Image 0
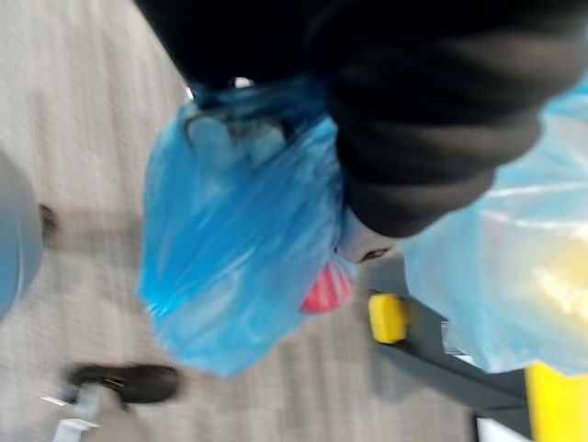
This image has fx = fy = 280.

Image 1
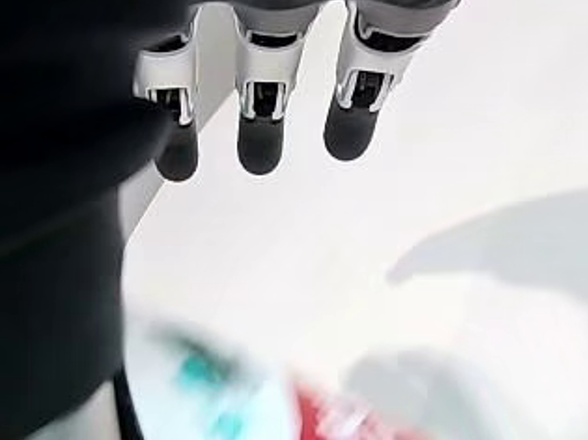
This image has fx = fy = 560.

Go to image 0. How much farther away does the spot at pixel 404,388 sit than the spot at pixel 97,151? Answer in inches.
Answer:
~11.3 inches
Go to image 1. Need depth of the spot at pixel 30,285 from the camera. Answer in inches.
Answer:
~2.2 inches
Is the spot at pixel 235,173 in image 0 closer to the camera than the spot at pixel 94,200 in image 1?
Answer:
no
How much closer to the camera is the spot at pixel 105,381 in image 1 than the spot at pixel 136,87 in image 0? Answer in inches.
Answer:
19.8 inches
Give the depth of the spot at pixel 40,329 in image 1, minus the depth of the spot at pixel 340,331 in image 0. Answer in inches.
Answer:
-26.1 inches
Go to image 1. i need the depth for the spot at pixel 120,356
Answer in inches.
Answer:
~2.9 inches
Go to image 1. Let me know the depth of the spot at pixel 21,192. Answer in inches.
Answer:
~2.0 inches
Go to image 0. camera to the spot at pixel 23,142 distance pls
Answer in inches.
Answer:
~19.5 inches
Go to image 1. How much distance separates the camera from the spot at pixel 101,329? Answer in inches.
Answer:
~2.6 inches
